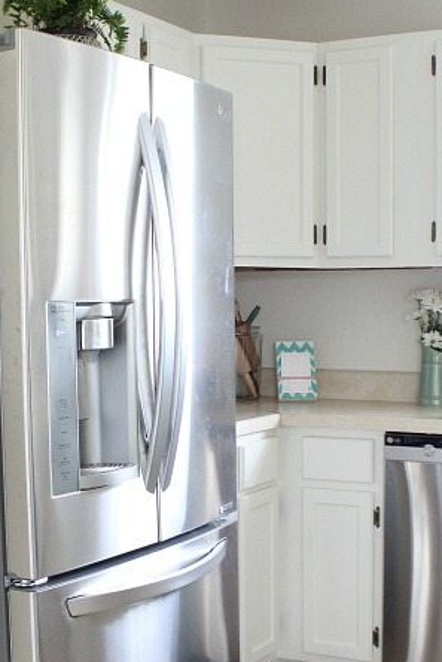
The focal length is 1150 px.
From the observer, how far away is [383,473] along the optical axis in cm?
354

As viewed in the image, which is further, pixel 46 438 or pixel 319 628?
pixel 319 628

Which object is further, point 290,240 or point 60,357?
point 290,240

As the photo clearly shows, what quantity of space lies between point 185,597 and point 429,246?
165 centimetres

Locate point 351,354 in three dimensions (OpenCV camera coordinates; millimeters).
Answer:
(491, 90, 4292)

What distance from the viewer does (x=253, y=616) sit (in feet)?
11.6

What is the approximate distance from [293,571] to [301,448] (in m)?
0.41

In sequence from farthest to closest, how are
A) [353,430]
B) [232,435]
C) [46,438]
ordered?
[353,430], [232,435], [46,438]

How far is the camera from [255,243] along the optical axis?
3.88m

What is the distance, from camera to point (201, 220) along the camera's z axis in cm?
275

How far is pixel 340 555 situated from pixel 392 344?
92cm

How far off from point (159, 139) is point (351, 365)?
1910 mm

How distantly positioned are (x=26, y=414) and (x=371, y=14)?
8.46 ft

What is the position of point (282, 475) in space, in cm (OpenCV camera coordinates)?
(20, 47, 372)

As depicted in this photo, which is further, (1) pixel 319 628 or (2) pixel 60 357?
(1) pixel 319 628

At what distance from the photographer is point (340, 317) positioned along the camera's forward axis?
4320 millimetres

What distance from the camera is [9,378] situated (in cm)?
224

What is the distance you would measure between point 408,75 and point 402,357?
1010mm

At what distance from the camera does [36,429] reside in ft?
7.35

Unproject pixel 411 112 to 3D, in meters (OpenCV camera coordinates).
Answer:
(0.64, -0.73, 3.85)

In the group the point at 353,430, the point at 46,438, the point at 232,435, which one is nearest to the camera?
the point at 46,438

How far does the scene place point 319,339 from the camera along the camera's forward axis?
14.3 ft

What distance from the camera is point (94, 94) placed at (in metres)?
2.38
